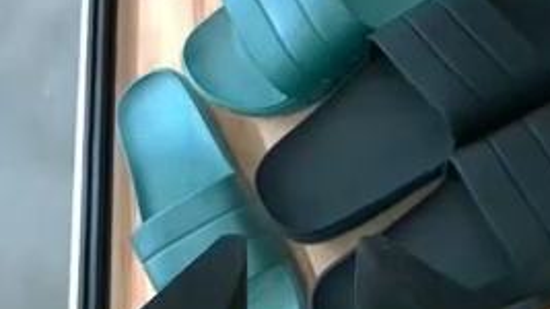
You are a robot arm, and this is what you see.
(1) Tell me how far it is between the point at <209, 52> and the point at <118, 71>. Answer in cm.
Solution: 16.2 cm
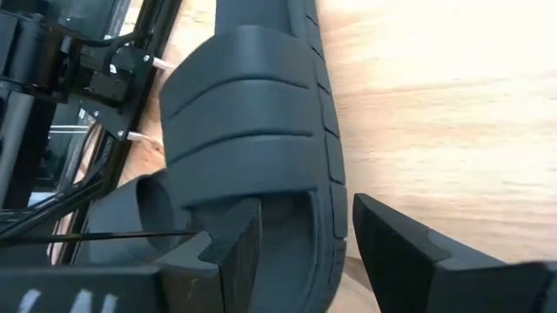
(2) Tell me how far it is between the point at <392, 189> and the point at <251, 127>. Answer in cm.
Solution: 7.6 cm
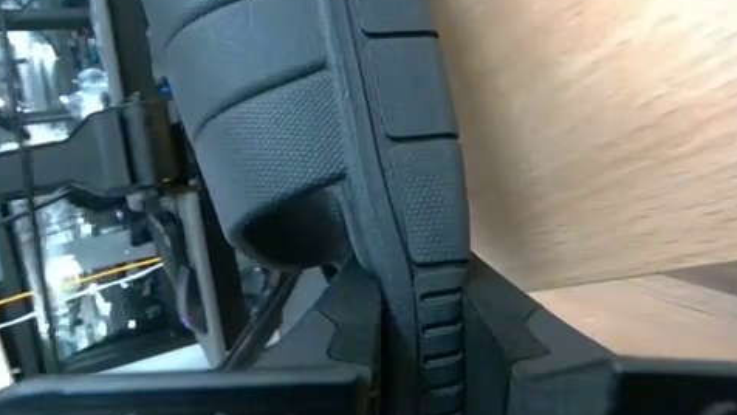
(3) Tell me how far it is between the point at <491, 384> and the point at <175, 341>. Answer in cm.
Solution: 387.2 cm
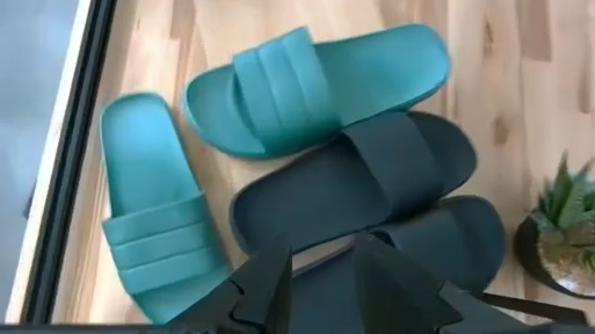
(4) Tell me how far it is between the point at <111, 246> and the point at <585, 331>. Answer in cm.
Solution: 37.7 cm
